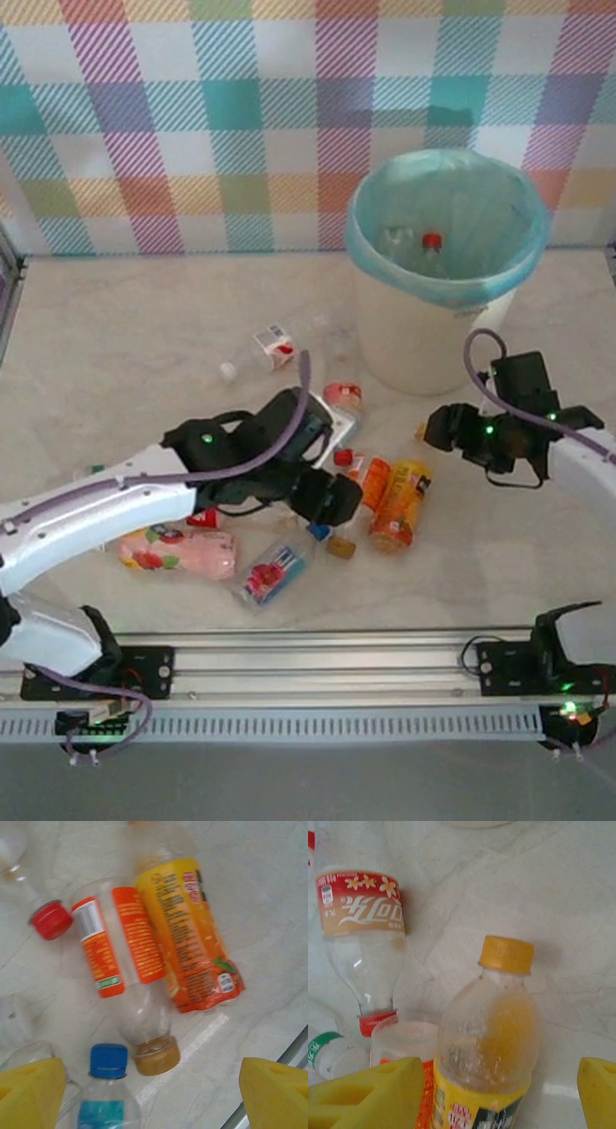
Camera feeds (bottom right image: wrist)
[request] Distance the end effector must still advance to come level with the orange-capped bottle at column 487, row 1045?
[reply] Roughly 36 millimeters.
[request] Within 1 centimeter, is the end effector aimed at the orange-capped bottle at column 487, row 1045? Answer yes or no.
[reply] No
